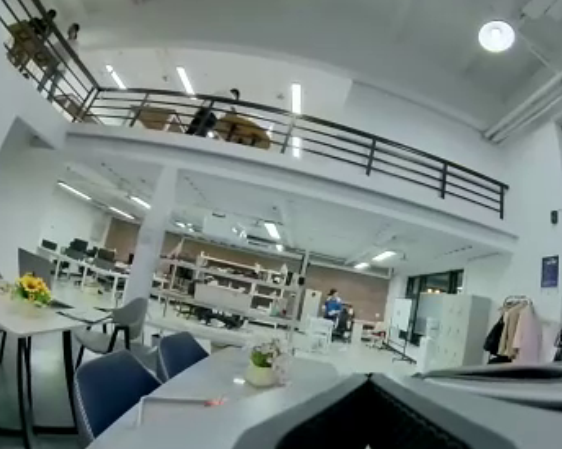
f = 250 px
<question>Could you estimate how far pixel <381, 188> is from the camera?
a) 177 cm b) 544 cm c) 310 cm</question>
<answer>c</answer>
<question>Could you estimate how far pixel <458, 332> is from the camera?
a) 314 cm b) 607 cm</question>
<answer>a</answer>
<question>Could you estimate how far pixel <435, 144> is from the camera?
a) 193 cm b) 363 cm</question>
<answer>b</answer>
